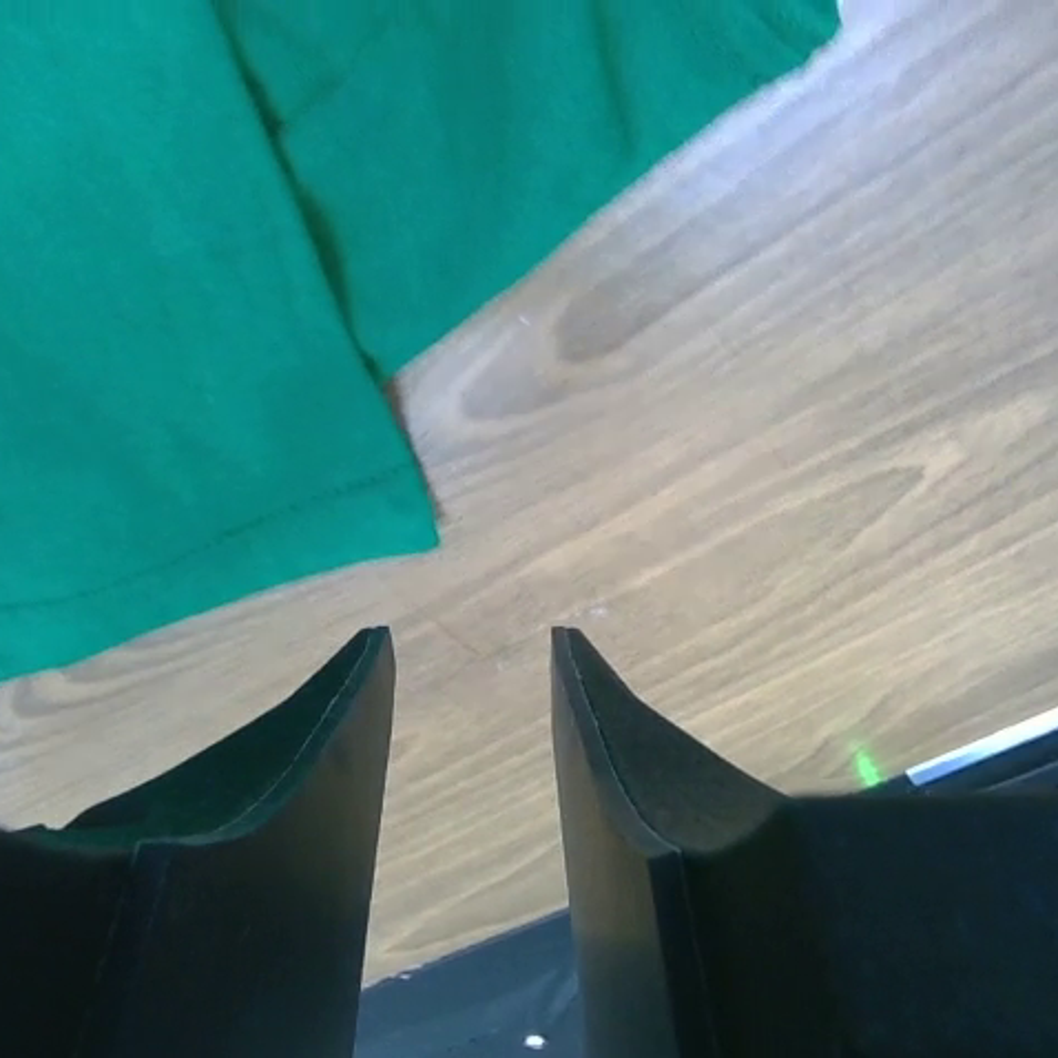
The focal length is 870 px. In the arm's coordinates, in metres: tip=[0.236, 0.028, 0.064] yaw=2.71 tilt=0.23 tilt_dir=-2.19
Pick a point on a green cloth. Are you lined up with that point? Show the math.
Green cloth: at (122, 253)
Where the gripper would land: (464, 479)
Gap right in the image ~ -0.059 m
Gap up in the image ~ 0.054 m
Image right, in the arm's axes = (cos(yaw), sin(yaw)) = (cos(2.71), sin(2.71)) = (-0.908, 0.418)
Image up, in the arm's axes = (-sin(yaw), cos(yaw)) = (-0.418, -0.908)
Move = gap right * image right + gap up * image up = -0.059 * (-0.908, 0.418) + 0.054 * (-0.418, -0.908) = (0.031, -0.074) m
New position = tip + move = (0.236, 0.028) + (0.031, -0.074) = (0.267, -0.046) m
Distance to move = sqrt(0.031**2 + (-0.074)**2) = 0.080 m
Lined up (within 0.02 m)? 0.080 >= 0.02, so no
